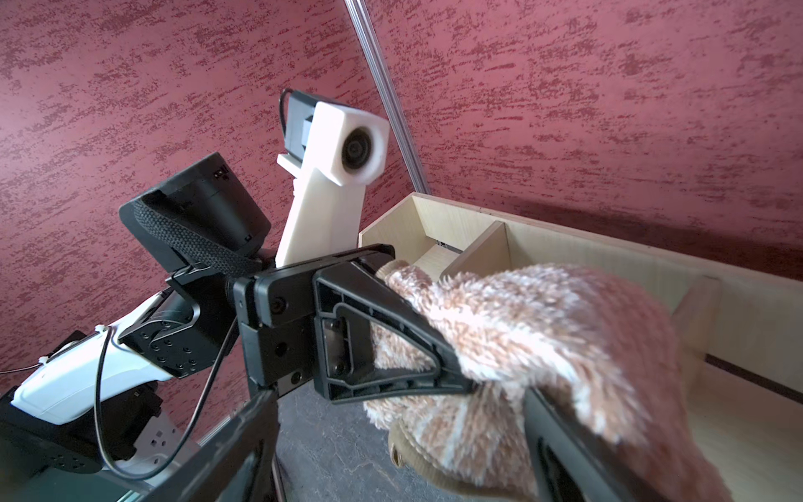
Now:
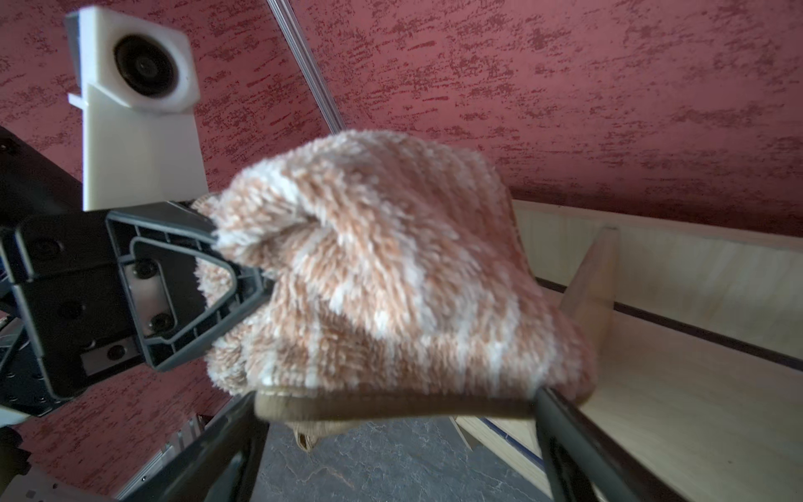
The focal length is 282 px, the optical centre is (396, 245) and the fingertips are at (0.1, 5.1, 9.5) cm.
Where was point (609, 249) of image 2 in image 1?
[708, 299]
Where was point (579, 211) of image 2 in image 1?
[673, 255]
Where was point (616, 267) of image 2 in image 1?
[713, 319]
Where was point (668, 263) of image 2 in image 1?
[778, 323]
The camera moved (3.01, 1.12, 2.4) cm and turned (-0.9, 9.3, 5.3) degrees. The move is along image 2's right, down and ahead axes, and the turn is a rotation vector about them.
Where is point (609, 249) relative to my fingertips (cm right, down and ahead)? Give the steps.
In image 1: (708, 299)
Lens distortion: small, but non-square pixels can throw off triangulation
Estimated depth ≈ 21.2 cm
Right of the camera = (x - centre x) × depth / focal length = (609 - 396) × 21.2 / 282 = 16.0 cm
Down from the camera = (y - centre y) × depth / focal length = (249 - 245) × 21.2 / 282 = 0.3 cm
From the fingertips = (right, down, depth) - fingertips = (16.0, 0.3, 21.2) - (0.1, 5.1, 9.5) = (15.9, -4.8, 11.7) cm
Between the fingers? no
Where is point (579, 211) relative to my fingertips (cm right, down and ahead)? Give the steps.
In image 1: (673, 255)
Lens distortion: small, but non-square pixels can throw off triangulation
Estimated depth ≈ 23.6 cm
Right of the camera ≈ 15.3 cm
Down from the camera ≈ -2.6 cm
From the fingertips = (right, down, depth) - fingertips = (15.3, -2.6, 23.6) - (0.1, 5.1, 9.5) = (15.2, -7.7, 14.1) cm
Between the fingers? no
